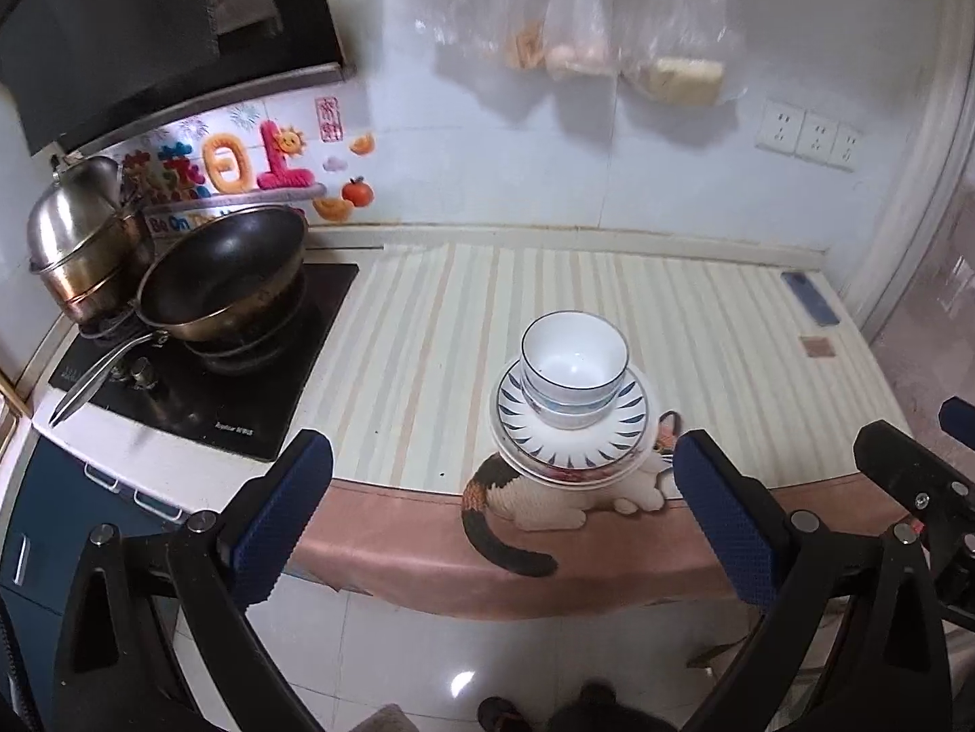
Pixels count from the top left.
- If the image were mistakenly rotated 180 degrees, which side of centre would the blue phone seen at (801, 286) land on, left or right?
- left
- If the robot shifts sideways to the camera's left, does it go away from or toward the blue phone?
- away from
